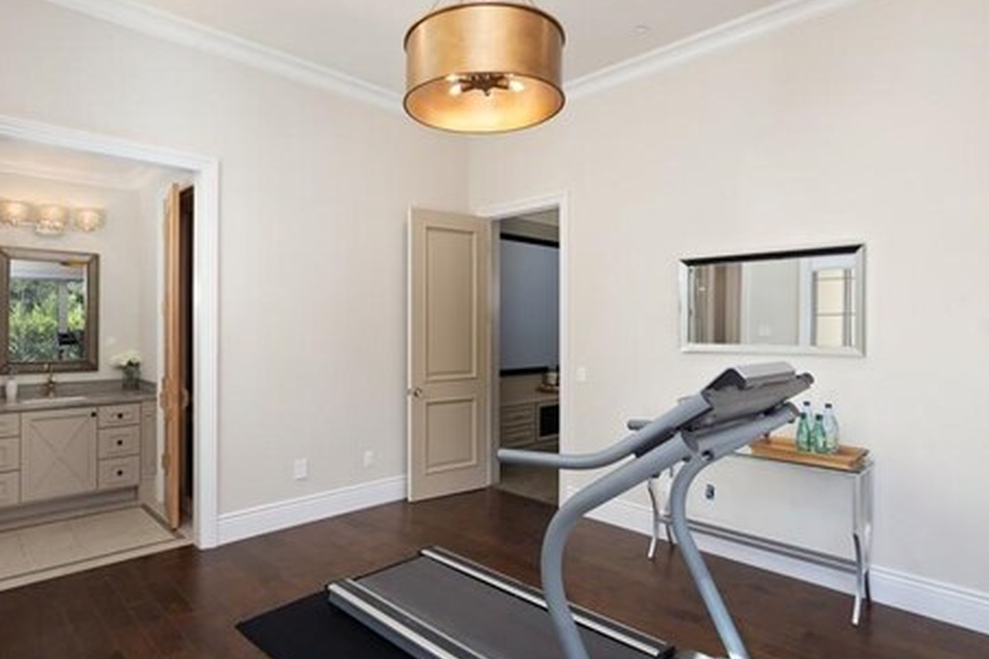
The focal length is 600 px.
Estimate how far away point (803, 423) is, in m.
3.084
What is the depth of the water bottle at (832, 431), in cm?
310.8
